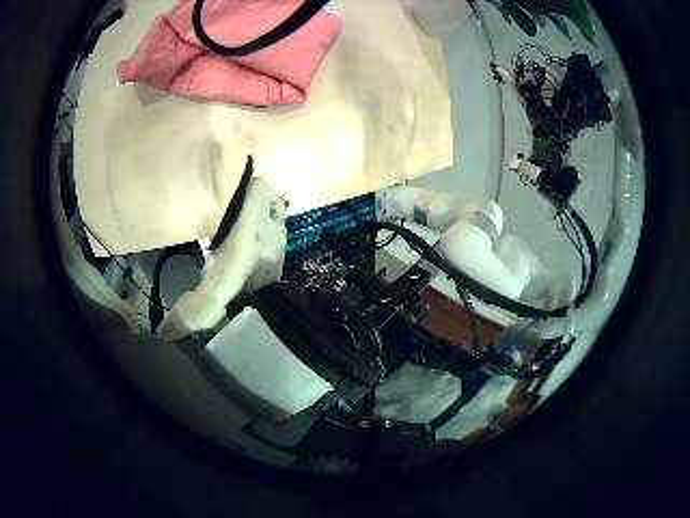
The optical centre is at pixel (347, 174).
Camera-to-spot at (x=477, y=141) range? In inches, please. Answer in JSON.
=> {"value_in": 33.7}
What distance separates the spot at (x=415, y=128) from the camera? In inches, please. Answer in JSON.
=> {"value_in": 18.4}
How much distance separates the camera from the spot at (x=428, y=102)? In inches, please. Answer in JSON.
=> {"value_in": 19.4}
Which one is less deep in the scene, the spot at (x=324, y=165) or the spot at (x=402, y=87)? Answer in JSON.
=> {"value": "spot at (x=324, y=165)"}
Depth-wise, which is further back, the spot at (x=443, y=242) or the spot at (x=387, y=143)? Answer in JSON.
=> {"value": "spot at (x=387, y=143)"}
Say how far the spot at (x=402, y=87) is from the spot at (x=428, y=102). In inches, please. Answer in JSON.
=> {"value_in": 5.5}
